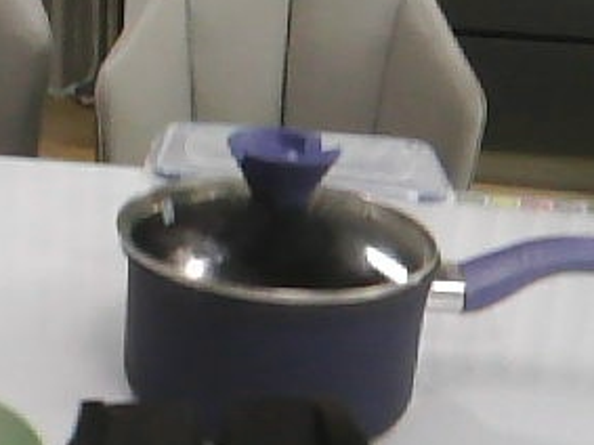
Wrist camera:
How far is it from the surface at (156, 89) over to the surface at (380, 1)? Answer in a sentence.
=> The segment joining the surface at (156, 89) and the surface at (380, 1) has a length of 0.32 m.
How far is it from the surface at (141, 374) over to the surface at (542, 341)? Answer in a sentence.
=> The segment joining the surface at (141, 374) and the surface at (542, 341) has a length of 0.27 m.
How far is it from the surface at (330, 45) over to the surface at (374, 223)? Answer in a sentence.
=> The segment joining the surface at (330, 45) and the surface at (374, 223) has a length of 0.85 m.
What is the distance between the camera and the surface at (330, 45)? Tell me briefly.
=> The surface at (330, 45) sits 1.39 m from the camera.
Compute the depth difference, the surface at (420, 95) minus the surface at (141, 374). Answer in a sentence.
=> Subtracting the depth of the surface at (141, 374) from that of the surface at (420, 95) gives 0.80 m.
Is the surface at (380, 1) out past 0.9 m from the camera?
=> Yes.
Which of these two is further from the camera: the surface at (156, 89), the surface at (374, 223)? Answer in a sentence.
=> Between the surface at (156, 89) and the surface at (374, 223), the more distant from the lens is the surface at (156, 89).
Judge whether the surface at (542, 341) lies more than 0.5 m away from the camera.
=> Yes.
